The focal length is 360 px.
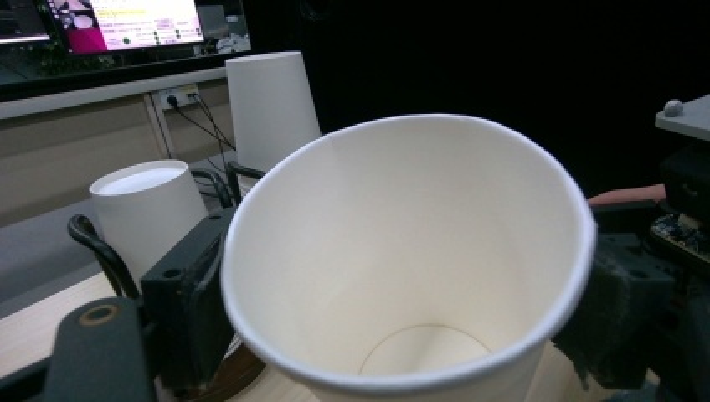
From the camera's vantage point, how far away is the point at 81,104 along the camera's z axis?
1277mm

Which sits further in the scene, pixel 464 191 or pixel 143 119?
pixel 143 119

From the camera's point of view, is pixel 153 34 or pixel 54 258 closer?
pixel 54 258

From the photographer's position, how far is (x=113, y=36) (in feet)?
5.51

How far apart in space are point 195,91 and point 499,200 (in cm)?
173.5

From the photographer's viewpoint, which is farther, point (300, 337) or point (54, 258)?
point (54, 258)

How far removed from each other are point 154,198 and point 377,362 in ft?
0.50

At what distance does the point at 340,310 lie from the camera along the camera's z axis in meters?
0.11

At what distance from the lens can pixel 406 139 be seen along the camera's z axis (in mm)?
96

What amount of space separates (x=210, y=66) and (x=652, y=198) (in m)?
1.26

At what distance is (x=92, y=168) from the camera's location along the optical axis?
4.458 ft

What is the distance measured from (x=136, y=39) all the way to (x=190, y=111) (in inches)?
20.69

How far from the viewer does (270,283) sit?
0.08 metres

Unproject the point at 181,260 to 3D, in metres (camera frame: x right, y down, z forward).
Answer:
(-0.034, 0.012, 0.070)

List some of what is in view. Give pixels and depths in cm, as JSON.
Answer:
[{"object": "cup", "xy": [409, 252], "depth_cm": 11.8}]

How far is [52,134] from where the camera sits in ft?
4.11

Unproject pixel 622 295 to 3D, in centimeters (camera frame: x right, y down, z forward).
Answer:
(4.6, 1.6, 6.2)

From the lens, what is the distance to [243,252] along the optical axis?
78mm
